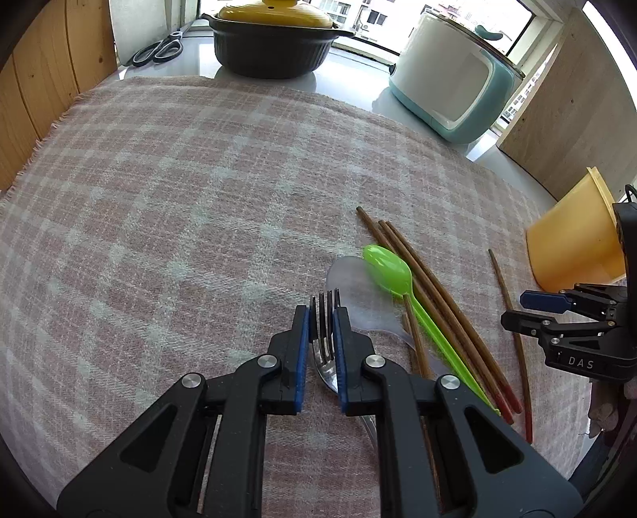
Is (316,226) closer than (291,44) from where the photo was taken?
Yes

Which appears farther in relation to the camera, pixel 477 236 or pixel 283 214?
pixel 477 236

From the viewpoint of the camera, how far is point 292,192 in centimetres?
16.8

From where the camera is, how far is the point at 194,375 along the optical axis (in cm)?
6.4

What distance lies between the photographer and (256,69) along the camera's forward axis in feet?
0.718

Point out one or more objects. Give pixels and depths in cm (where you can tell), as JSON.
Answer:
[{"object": "green plastic spoon", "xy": [388, 269], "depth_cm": 15.1}, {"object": "yellow lid", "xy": [274, 16]}, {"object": "metal fork", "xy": [323, 319], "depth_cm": 12.2}, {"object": "clear plastic spoon", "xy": [354, 291]}, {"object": "pink checked cloth", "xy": [179, 191], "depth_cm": 14.6}]

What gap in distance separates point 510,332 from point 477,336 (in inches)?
2.42

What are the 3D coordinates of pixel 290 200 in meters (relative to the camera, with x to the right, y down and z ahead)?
(-0.020, -0.035, 0.165)

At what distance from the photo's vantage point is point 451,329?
0.153 m

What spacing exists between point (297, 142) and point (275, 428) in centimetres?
20.5

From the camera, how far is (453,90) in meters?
0.212

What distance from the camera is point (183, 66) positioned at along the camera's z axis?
0.737 feet

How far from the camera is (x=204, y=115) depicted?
0.184 metres

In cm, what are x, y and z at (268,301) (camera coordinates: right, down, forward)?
(-2.8, 2.8, 13.3)

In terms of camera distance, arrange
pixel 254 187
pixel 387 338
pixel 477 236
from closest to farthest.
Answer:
pixel 387 338 < pixel 254 187 < pixel 477 236

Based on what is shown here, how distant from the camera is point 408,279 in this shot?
0.151 meters

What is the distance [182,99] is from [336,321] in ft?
0.829

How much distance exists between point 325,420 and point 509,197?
0.352 meters
